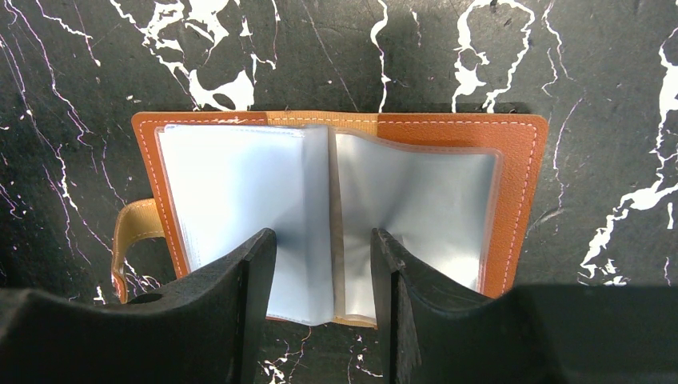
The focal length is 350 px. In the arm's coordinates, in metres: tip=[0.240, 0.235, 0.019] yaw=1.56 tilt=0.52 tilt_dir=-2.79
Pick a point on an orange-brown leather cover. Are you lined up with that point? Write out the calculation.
Orange-brown leather cover: at (512, 134)
Where the gripper would land: (321, 236)
Error right in the picture: about 0.069 m
Error up in the picture: about 0.047 m
Picture right, in the arm's axes = (cos(yaw), sin(yaw)) = (cos(1.56), sin(1.56)) = (0.011, 1.000)
Picture up, in the arm's axes = (-sin(yaw), cos(yaw)) = (-1.000, 0.011)
Move = error right * picture right + error up * picture up = 0.069 * (0.011, 1.000) + 0.047 * (-1.000, 0.011) = (-0.046, 0.070) m
Goal = tip + move = (0.240, 0.235) + (-0.046, 0.070) = (0.194, 0.305) m
Distance to move = sqrt((-0.046)^2 + 0.070^2) = 0.084 m
Lined up (within 0.02 m)? 0.084 >= 0.02, so no
